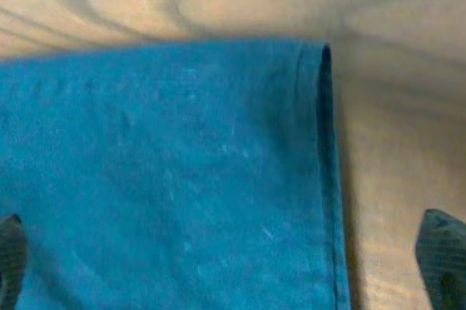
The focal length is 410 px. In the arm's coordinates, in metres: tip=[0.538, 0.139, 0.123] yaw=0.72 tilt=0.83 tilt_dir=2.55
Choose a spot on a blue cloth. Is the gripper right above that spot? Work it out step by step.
Blue cloth: pixel (153, 149)
Spot straight below the gripper: (285, 251)
Error right in the picture ≈ -0.076 m
Error up in the picture ≈ 0.057 m
Picture right, in the arm's axes = (cos(yaw), sin(yaw)) = (cos(0.72), sin(0.72)) = (0.752, 0.659)
Picture up, in the arm's axes = (-sin(yaw), cos(yaw)) = (-0.659, 0.752)
Move = error right * picture right + error up * picture up = -0.076 * (0.752, 0.659) + 0.057 * (-0.659, 0.752) = (-0.095, -0.007) m
Target = tip + move = (0.538, 0.139) + (-0.095, -0.007) = (0.443, 0.132) m
Distance to move = sqrt((-0.095)^2 + (-0.007)^2) = 0.095 m
Lined up (within 0.02 m)? 0.095 >= 0.02, so no
